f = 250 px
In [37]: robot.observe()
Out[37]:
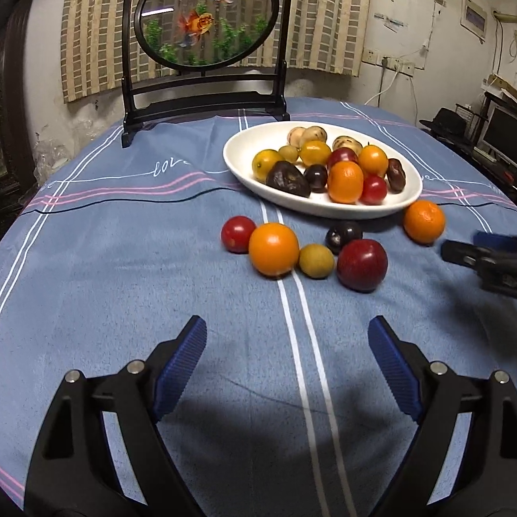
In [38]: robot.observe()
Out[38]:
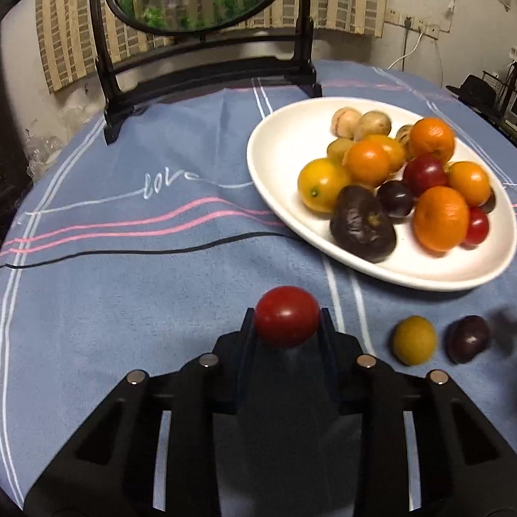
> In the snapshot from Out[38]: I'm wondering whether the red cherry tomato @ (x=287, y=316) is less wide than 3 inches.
Yep
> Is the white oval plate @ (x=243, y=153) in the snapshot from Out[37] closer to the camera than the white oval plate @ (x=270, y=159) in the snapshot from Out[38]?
Nope
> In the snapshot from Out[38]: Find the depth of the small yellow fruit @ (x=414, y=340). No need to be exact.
4 inches
